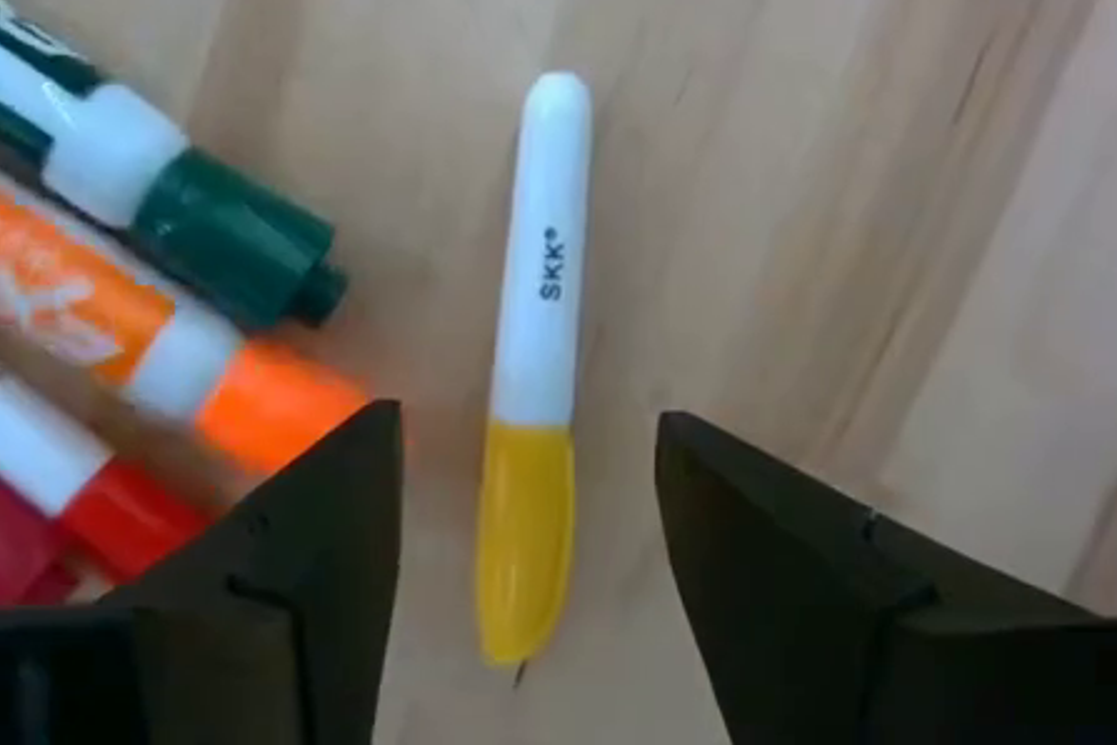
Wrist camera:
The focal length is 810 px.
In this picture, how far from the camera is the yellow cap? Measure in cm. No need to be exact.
around 12 centimeters

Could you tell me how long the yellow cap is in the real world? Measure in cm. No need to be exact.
around 4 centimeters

